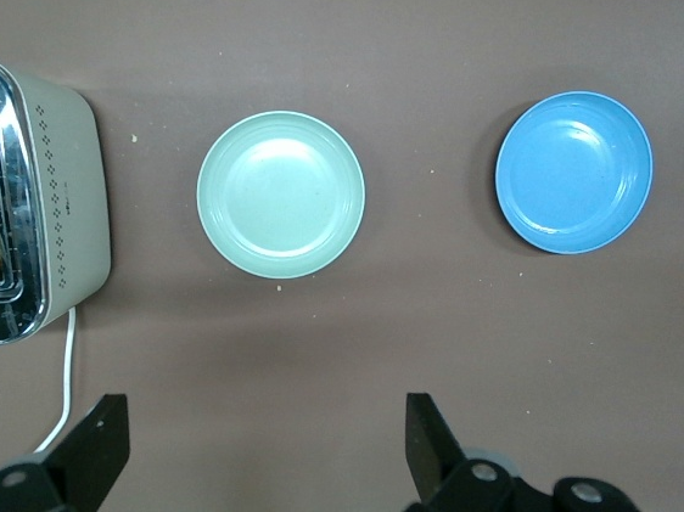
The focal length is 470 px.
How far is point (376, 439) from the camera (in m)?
0.629
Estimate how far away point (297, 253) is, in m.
0.583
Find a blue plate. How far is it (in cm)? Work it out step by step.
Pixel: (575, 159)
Edges: (573, 91), (573, 253)
Apparent size = 253 - 91 = 162 px
True size ≈ 19.9 cm
Distance = focal length × true size / apparent size = 470 × 19.9 / 162 = 57.7 cm
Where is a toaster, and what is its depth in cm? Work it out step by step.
Pixel: (33, 125)
Edges: (7, 68), (7, 342)
Apparent size = 342 - 68 = 274 px
True size ≈ 23.4 cm
Distance = focal length × true size / apparent size = 470 × 23.4 / 274 = 40.1 cm
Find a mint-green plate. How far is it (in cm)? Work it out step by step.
Pixel: (279, 184)
Edges: (197, 195), (364, 195)
Apparent size = 364 - 197 = 167 px
True size ≈ 19.8 cm
Distance = focal length × true size / apparent size = 470 × 19.8 / 167 = 55.7 cm
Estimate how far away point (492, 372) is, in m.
0.624
